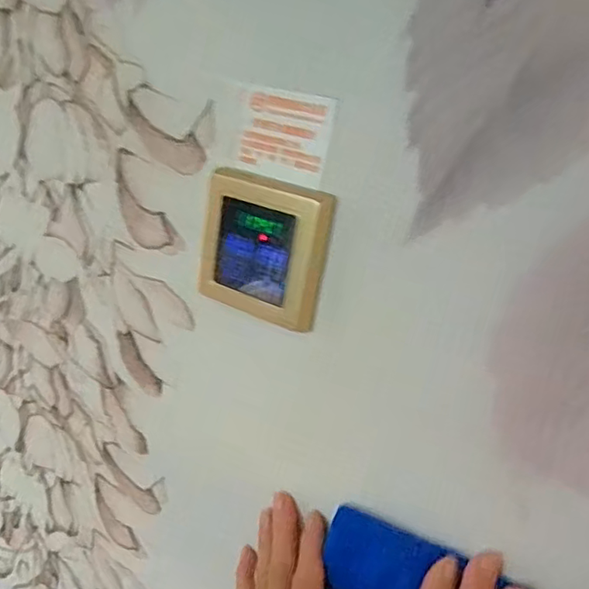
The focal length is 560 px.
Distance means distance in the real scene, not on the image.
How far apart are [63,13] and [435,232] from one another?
317mm

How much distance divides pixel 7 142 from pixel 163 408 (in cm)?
26.6

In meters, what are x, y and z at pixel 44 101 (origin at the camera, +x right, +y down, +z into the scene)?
(-0.197, -0.151, 0.442)

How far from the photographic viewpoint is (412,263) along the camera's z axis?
31.1 centimetres

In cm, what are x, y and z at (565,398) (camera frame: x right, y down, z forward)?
(13.5, 5.2, 28.3)

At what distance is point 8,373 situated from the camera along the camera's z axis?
0.561m

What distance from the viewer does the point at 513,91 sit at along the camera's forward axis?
27.1cm

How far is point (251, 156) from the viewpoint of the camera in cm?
35.1

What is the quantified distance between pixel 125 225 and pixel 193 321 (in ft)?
0.309

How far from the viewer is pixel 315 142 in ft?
1.072

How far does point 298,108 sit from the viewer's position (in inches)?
12.93

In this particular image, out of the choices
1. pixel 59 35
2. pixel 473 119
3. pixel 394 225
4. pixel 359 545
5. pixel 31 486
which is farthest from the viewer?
pixel 31 486

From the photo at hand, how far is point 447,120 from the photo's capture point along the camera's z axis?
0.288m

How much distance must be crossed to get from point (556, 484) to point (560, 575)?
0.052m

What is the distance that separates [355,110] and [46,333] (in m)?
0.354

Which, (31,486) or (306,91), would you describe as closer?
(306,91)

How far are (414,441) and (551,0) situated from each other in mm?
225

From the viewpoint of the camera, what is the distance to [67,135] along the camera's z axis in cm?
43.8

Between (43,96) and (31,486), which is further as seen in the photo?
(31,486)

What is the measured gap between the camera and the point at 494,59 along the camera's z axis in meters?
0.272

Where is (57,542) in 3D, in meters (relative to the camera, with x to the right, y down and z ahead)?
(-0.255, 0.267, 0.574)

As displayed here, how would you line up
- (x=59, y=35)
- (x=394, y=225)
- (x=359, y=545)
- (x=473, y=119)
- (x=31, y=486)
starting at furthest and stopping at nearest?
(x=31, y=486)
(x=59, y=35)
(x=359, y=545)
(x=394, y=225)
(x=473, y=119)
